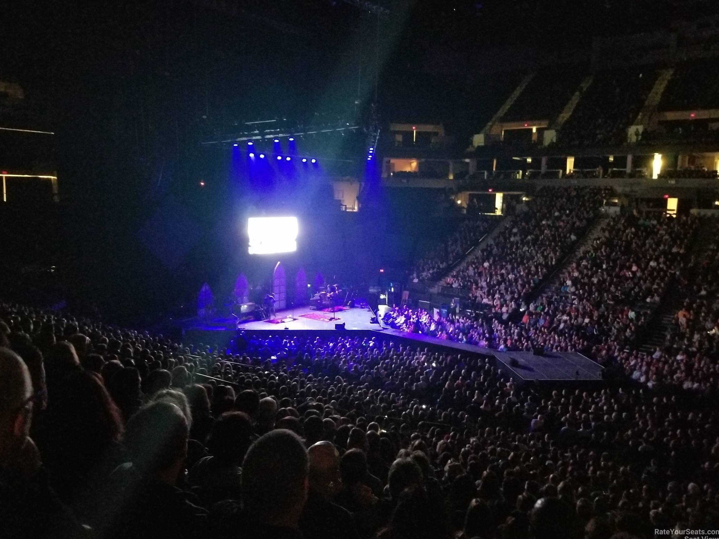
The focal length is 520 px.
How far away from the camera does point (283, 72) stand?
1112 inches

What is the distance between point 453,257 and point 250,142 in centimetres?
1196

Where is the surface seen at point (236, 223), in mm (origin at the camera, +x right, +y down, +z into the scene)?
(-5664, -2113, 23922)

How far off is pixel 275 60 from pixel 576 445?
2439cm

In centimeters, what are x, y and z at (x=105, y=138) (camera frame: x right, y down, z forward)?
(-1016, -525, 2085)

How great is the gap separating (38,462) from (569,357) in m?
16.8

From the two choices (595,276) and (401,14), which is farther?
(401,14)

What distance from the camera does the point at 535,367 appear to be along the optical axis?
15.4 m

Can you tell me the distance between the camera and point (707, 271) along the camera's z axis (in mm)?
18889

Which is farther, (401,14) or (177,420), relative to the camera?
(401,14)

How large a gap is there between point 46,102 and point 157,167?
15.2 feet

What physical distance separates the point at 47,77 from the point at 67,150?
9.19ft

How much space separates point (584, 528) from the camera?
14.1ft

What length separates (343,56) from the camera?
102ft

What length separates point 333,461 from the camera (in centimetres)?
341

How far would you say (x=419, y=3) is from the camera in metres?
30.5

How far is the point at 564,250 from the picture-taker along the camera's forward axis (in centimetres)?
2399

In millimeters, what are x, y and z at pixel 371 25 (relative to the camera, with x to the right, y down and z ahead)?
(732, -14610, 31077)

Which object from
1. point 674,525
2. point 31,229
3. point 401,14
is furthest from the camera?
point 401,14

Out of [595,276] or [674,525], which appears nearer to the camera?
[674,525]

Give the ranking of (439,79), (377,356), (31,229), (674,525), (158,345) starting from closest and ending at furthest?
1. (674,525)
2. (158,345)
3. (377,356)
4. (31,229)
5. (439,79)

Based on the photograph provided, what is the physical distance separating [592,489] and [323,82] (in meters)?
28.0

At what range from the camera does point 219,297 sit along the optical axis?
2344 cm
